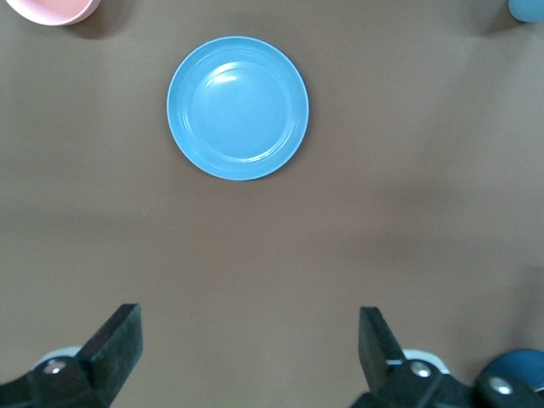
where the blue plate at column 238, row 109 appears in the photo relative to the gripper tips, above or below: above
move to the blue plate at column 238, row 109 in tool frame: left 4 cm, then up 12 cm, then forward 39 cm
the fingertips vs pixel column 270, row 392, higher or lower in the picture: higher
